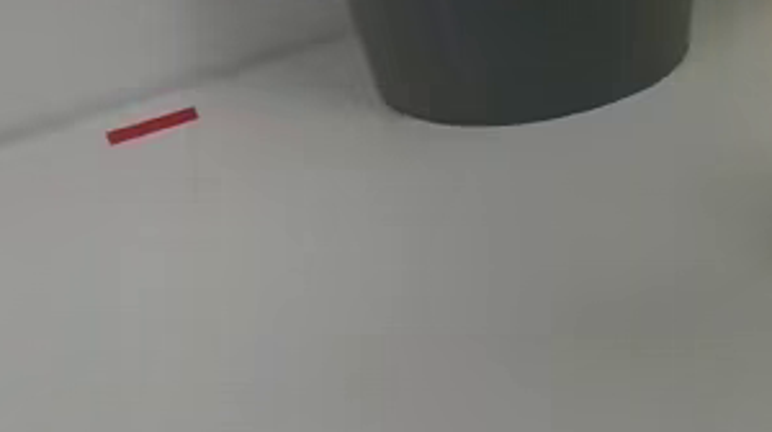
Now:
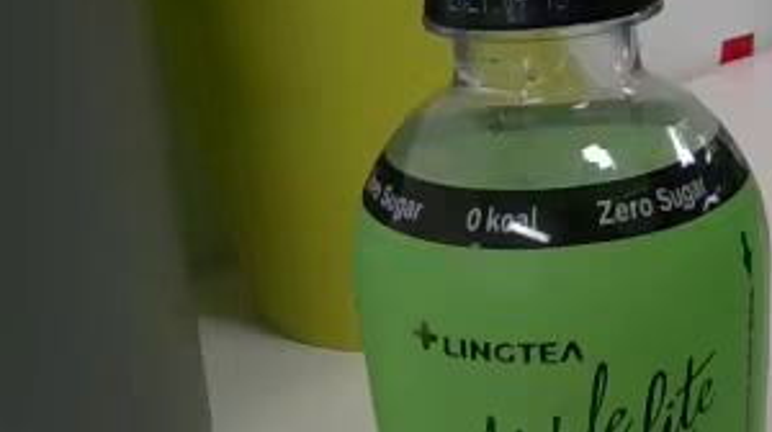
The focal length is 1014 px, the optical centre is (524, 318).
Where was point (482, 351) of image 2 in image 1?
out of view
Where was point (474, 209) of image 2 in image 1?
out of view
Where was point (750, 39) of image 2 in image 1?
out of view
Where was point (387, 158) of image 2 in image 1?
out of view
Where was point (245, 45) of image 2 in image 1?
out of view
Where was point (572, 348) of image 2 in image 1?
out of view
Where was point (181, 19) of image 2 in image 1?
out of view
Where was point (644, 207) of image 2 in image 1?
out of view
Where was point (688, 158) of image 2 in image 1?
out of view
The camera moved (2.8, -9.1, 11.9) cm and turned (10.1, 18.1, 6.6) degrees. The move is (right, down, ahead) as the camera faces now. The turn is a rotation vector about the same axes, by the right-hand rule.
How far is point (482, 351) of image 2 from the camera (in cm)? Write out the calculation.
In image 1: out of view, so can't triangulate
Depth ≈ 13.1 cm
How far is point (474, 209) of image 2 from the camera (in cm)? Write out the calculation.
In image 1: out of view, so can't triangulate
Depth ≈ 12.8 cm
